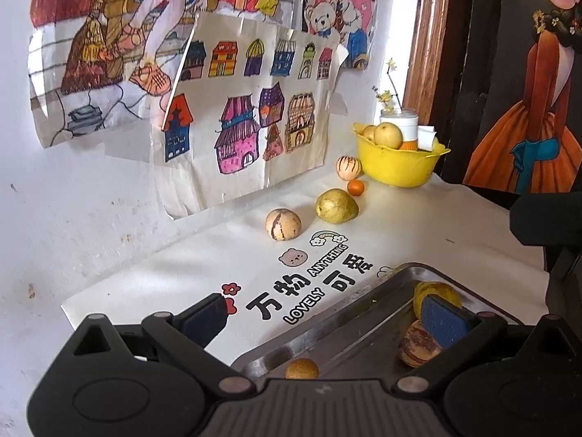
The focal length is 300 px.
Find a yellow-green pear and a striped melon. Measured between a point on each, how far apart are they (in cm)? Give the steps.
Yellow-green pear: at (336, 206), depth ~ 45.9 cm
Striped melon: at (283, 224), depth ~ 41.5 cm
Gap in the image plane ~ 7.9 cm
Depth gap = 45.9 - 41.5 = 4.4 cm
Total distance = sqrt(gap in the image plane**2 + depth gap**2) = sqrt(7.9**2 + 4.4**2) = 9.0 cm
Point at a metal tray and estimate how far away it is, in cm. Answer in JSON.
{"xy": [346, 320], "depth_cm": 31.0}
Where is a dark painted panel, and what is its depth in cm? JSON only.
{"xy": [538, 74], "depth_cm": 75.5}
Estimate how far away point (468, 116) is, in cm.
84.6
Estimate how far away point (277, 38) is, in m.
0.38
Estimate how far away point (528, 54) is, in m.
0.72
